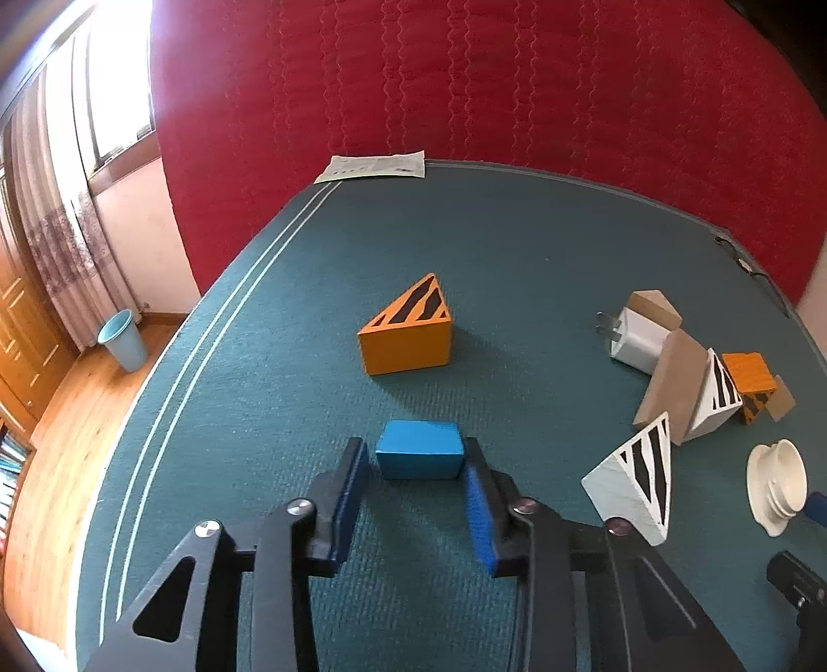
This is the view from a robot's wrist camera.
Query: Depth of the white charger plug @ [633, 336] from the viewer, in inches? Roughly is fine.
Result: 6 inches
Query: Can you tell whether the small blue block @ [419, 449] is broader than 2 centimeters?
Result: yes
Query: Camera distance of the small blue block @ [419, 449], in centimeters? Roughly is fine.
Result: 11 centimeters
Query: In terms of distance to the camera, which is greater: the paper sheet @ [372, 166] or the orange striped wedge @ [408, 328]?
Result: the paper sheet
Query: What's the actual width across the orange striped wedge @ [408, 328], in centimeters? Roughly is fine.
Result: 4 centimeters
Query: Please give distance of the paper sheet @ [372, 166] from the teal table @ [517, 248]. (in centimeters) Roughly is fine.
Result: 27 centimeters
